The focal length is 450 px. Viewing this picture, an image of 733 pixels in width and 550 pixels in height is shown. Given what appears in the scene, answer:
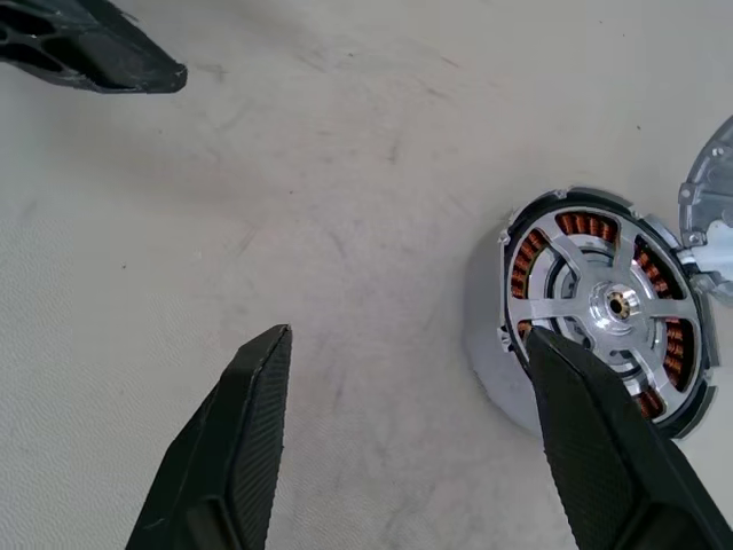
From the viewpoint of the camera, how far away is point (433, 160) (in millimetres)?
192

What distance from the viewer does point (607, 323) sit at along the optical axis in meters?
0.153

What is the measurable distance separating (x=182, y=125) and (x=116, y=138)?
0.023 metres

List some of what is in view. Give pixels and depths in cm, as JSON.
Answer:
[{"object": "motor housing", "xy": [504, 345], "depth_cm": 14.6}, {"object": "spoked rotor", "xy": [613, 304], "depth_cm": 15.9}]

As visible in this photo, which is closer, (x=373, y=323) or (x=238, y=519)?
(x=238, y=519)

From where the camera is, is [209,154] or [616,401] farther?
[209,154]

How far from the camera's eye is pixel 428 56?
0.216 meters

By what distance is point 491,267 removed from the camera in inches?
6.64

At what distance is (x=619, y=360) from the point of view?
152 millimetres

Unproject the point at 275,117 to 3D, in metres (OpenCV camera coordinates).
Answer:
(-0.034, -0.060, 0.176)

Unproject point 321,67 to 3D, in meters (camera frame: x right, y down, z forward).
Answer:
(-0.018, -0.088, 0.194)

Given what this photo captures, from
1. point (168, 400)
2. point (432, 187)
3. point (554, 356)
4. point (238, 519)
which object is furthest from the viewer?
point (432, 187)

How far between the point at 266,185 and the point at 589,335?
4.87 inches

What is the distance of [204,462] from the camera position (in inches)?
2.54

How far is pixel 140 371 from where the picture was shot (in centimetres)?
12.9

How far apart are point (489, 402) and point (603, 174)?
13.5cm

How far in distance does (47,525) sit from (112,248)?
7.6 centimetres

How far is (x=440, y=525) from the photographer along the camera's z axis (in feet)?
0.450
